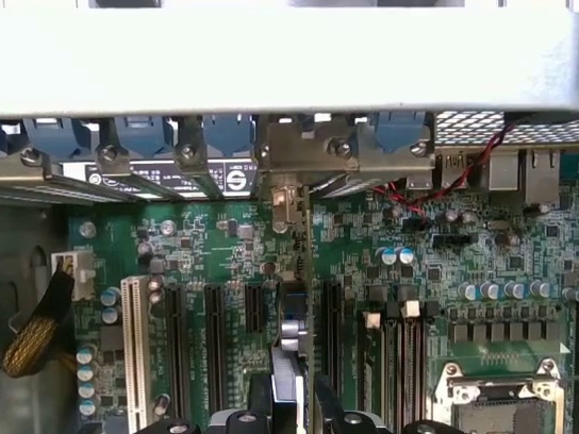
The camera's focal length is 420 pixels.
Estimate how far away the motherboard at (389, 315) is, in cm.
23.0
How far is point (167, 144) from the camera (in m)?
0.10
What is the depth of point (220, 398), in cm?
22.3
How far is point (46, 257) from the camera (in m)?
0.21
